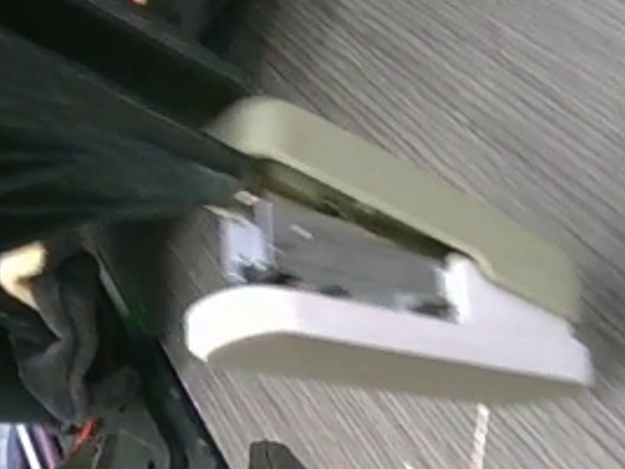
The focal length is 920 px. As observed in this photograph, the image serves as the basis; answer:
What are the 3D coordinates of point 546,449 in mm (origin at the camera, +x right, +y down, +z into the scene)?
(64, 60, 258)

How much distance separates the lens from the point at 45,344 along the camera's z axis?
15.01 inches

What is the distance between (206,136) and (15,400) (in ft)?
0.860

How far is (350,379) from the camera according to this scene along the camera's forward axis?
0.204 m

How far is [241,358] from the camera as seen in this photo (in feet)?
0.607

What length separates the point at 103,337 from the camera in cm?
41.2

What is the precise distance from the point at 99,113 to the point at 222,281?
0.228 metres

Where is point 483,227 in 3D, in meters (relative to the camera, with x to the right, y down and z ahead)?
(0.039, -0.001, 0.220)

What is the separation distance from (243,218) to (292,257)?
0.015 m

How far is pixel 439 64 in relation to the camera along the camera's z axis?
318 millimetres

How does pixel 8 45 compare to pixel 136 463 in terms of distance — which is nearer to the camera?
pixel 8 45

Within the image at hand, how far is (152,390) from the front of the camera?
16.07 inches

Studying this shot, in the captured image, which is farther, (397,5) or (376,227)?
(397,5)

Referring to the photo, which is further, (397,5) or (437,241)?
(397,5)

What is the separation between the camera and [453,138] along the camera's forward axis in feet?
1.007

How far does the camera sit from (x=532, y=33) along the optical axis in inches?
11.48

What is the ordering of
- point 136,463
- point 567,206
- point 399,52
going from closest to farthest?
point 567,206
point 399,52
point 136,463

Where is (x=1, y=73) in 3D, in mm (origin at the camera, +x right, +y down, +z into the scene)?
(-50, -26, 145)

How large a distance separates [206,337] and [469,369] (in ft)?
0.197

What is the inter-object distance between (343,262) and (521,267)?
4.8 centimetres

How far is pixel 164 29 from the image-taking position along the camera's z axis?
18.3 centimetres

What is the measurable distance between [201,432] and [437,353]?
0.207 meters

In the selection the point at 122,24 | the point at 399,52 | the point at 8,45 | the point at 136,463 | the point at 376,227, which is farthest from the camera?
the point at 136,463
